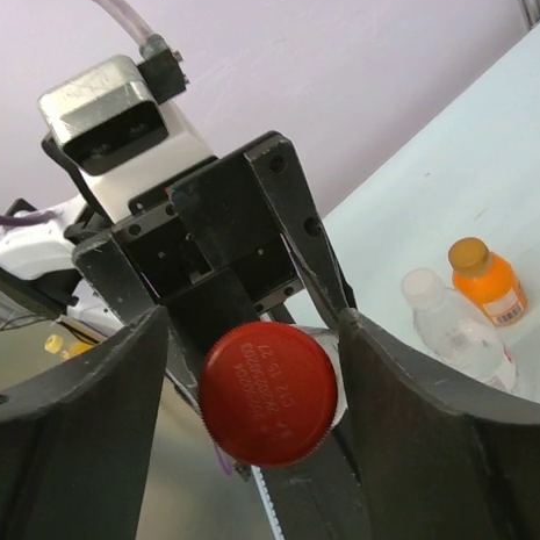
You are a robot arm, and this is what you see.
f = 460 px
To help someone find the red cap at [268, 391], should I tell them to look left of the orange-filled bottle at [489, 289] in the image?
Yes.
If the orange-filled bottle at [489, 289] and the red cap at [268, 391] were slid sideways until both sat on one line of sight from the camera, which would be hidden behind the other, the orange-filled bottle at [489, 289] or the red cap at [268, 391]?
The orange-filled bottle.
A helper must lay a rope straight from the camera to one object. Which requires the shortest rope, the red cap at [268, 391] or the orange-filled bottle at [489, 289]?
The red cap.
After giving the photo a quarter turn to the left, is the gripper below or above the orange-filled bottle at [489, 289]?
Below.
